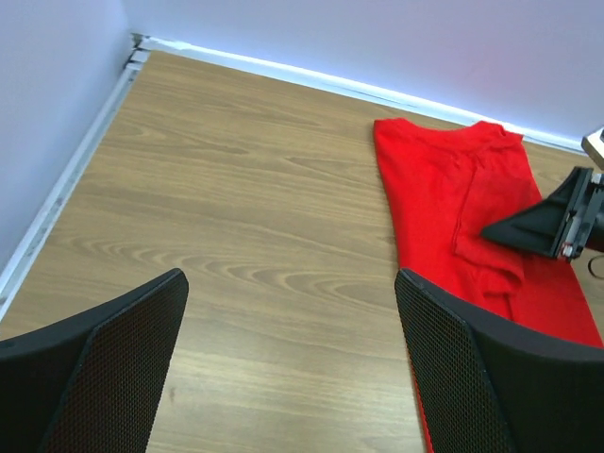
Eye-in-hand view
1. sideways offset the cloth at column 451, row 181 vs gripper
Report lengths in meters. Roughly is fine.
Right: 0.21 m.
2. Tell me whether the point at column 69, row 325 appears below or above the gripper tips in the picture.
Below.
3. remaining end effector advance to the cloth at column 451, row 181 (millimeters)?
299 mm.
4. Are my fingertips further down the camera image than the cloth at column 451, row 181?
Yes.
